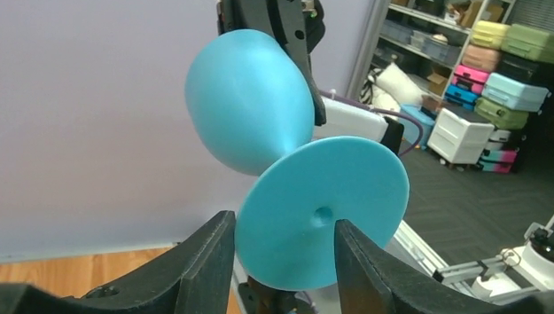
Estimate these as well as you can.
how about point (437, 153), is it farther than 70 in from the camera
yes
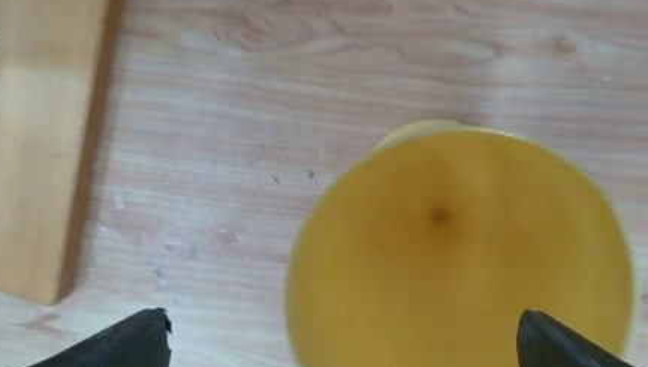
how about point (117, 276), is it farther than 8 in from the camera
yes
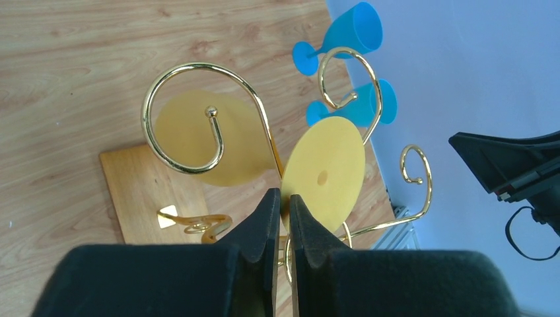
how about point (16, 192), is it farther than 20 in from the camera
no
